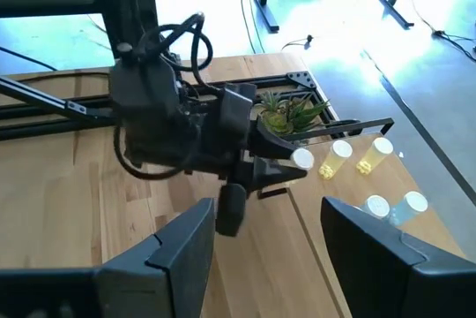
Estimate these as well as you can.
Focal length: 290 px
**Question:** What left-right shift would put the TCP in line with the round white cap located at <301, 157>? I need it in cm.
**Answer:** My estimate is 6.0 centimetres to the right.

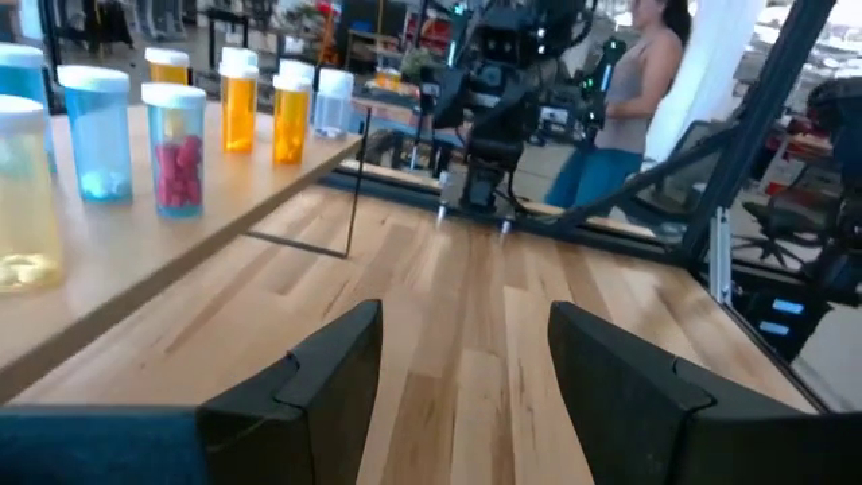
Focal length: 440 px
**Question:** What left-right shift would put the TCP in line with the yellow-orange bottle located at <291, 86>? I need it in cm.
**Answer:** My estimate is 11.5 centimetres to the left.

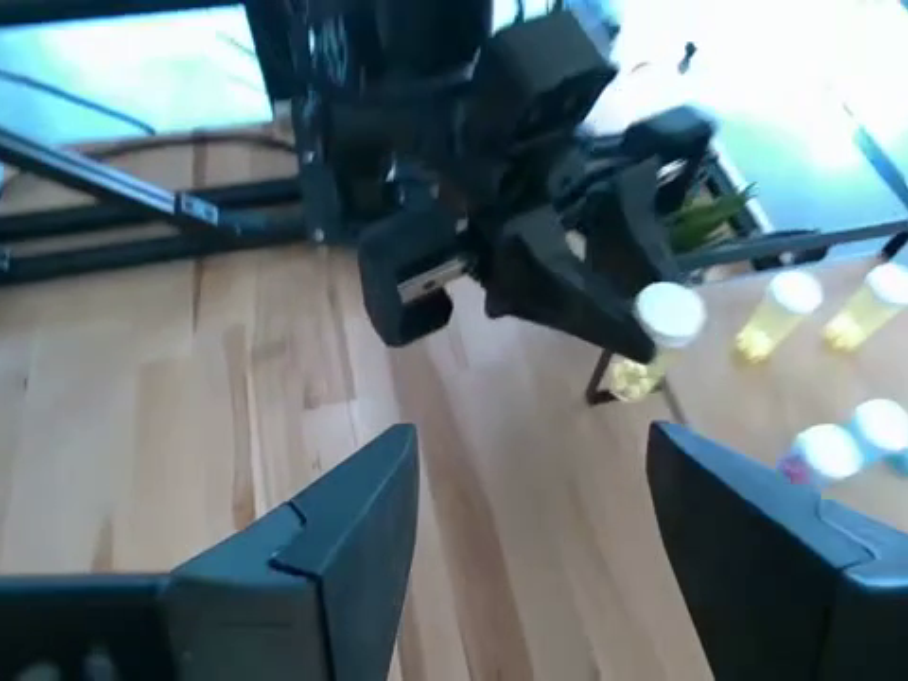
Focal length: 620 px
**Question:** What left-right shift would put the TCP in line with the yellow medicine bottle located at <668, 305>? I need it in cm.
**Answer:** My estimate is 6.7 centimetres to the right.

